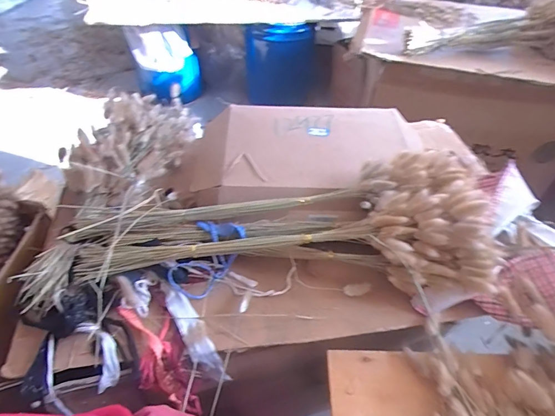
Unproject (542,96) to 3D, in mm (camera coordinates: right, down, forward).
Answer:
(778, -328, 1075)

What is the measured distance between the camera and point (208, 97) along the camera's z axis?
184.5 cm

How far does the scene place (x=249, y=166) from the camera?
2.099ft

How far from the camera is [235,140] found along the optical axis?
672 mm

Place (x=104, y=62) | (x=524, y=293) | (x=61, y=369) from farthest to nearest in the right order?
(x=104, y=62), (x=524, y=293), (x=61, y=369)

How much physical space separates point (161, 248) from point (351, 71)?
1.141 m

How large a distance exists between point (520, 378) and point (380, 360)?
0.169 m

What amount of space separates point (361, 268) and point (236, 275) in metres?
0.200

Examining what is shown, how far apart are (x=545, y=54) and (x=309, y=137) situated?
3.062 feet

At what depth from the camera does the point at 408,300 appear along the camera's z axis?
0.554 m

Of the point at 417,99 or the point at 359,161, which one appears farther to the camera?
the point at 417,99

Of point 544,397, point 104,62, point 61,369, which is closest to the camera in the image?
point 544,397

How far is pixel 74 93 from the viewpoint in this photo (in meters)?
2.119

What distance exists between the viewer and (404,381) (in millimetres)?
510

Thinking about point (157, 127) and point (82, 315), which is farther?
point (157, 127)

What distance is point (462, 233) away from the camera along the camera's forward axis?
49.7 cm

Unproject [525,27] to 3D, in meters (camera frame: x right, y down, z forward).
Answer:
(0.774, -0.564, 1.144)

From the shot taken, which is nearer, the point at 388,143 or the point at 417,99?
the point at 388,143

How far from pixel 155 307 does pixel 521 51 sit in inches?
50.24

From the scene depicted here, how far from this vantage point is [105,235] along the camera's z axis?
1.905 ft

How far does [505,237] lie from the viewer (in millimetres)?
584

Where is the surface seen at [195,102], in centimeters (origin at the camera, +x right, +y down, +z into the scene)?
(-43.0, -54.9, 191.1)

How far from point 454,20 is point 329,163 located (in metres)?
0.993
